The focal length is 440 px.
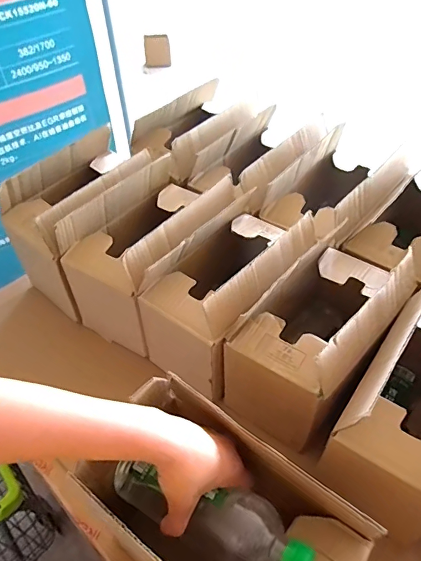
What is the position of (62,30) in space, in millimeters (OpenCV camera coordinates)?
(-290, -490, 883)

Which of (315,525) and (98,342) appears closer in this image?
(315,525)

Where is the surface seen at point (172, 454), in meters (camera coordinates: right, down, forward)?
(-0.029, 0.132, 0.324)

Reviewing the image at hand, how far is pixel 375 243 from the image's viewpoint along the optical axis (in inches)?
24.52

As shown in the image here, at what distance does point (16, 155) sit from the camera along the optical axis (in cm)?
96.4

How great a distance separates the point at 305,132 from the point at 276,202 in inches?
5.00

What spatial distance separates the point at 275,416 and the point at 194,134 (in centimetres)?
46.0

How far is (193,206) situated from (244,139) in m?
0.245

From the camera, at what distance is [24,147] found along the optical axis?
37.88 inches

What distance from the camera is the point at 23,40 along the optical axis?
848 mm

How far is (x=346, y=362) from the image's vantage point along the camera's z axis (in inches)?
19.07

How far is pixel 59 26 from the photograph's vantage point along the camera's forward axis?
2.875 ft

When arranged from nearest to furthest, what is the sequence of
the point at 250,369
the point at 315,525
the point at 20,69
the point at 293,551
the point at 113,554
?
the point at 293,551 → the point at 315,525 → the point at 113,554 → the point at 250,369 → the point at 20,69

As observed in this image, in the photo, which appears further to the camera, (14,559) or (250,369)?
(14,559)

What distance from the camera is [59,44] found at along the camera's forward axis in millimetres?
893

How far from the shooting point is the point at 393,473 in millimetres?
427

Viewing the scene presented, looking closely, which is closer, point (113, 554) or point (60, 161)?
point (113, 554)

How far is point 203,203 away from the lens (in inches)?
24.00

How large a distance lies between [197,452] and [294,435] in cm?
30.3

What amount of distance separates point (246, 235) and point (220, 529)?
1.267ft

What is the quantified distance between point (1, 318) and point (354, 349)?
58.2cm

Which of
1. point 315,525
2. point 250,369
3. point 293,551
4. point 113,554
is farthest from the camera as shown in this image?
point 250,369

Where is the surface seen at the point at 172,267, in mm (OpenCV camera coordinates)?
(-52, -18, 603)
